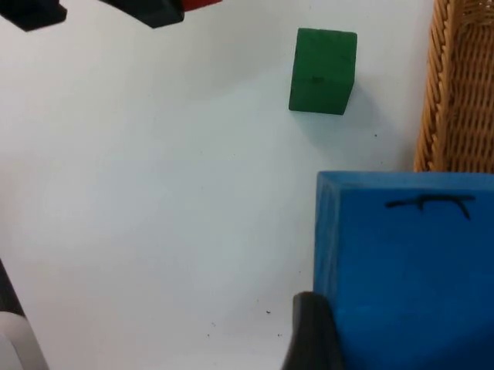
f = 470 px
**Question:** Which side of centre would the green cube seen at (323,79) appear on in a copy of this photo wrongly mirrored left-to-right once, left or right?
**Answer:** left

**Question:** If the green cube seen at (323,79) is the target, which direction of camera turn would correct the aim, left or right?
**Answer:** right

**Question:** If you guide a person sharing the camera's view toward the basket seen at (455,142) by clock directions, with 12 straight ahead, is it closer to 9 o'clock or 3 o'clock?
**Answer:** 3 o'clock

